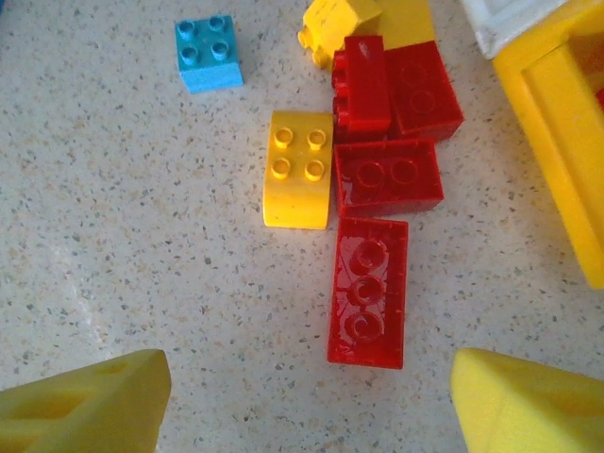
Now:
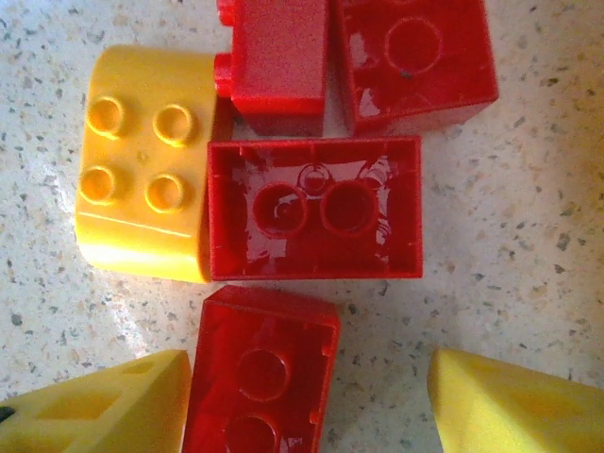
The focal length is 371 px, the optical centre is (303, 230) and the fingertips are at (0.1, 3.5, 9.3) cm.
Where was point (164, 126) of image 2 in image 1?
[312, 139]
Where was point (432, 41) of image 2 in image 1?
[431, 100]
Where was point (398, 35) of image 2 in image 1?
[415, 97]
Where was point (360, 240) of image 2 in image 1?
[411, 185]
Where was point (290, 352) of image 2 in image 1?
[383, 241]
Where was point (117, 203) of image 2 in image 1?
[289, 177]
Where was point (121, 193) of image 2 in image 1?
[291, 172]
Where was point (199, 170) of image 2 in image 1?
[328, 159]
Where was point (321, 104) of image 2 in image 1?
[389, 123]
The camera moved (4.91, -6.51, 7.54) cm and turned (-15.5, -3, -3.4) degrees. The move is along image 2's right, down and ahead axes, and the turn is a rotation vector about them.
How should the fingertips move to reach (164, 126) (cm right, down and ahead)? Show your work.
Match in image 1: (312, 139)
Lens distortion: small
Corrected for the turn = (312, 139) rotated by (15.5, 3, 3.4) degrees = (343, 23)
Parallax in x = 343 - 164 = 179 px
Pixels from centre = 343 - 303 = 40 px
Depth = (focal length × move right - pixels from centre × move ahead) / parallax = (371 × 4.91 - 40 × 7.54) / 179 = (1821.61 - 301.6) / 179 = 1520.01 / 179 = 8.5 cm
Right of the camera = (x - centre x) × depth / focal length = (164 - 303) × 8.5 / 371 = -3.2 cm
Down from the camera = (y - centre y) × depth / focal length = (126 - 230) × 8.5 / 371 = -2.4 cm
Offset = (right, down, depth) - fingertips = (-3.2, -2.4, 8.5) - (0.1, 3.5, 9.3) = (-3.3, -5.9, -0.8) cm
Is that point where the fingertips would close? no
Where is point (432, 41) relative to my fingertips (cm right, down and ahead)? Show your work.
Match in image 1: (431, 100)
Lens distortion: small
Corrected for the turn = (431, 100) rotated by (15.5, 3, 3.4) degrees = (486, -22)
Parallax in y = -22 - 41 = -63 px
Pixels from centre = -22 - 230 = -252 px
Depth = (focal length × move down - pixels from centre × move ahead) / parallax = (371 × (-6.51) - (-252) × 7.54) / (-63) = (-2415.21 - (-1900.08)) / (-63) = -515.13 / (-63) = 8.2 cm
Right of the camera = (x - centre x) × depth / focal length = (432 - 303) × 8.2 / 371 = 2.9 cm
Down from the camera = (y - centre y) × depth / focal length = (41 - 230) × 8.2 / 371 = -4.2 cm
Offset = (right, down, depth) - fingertips = (2.9, -4.2, 8.2) - (0.1, 3.5, 9.3) = (2.8, -7.7, -1.1) cm
Is that point where the fingertips would close? no
